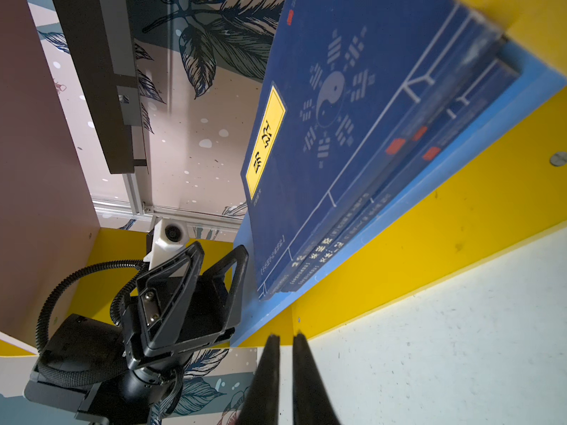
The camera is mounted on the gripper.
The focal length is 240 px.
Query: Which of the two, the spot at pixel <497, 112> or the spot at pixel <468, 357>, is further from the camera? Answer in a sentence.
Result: Of the pair the spot at pixel <497, 112> and the spot at pixel <468, 357>, the one farther out is the spot at pixel <468, 357>.
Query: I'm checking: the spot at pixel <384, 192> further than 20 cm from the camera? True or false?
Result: False.
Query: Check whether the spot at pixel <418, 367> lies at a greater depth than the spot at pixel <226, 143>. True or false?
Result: False.
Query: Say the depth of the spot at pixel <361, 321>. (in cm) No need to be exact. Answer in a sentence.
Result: The spot at pixel <361, 321> appears at a camera distance of 34 cm.
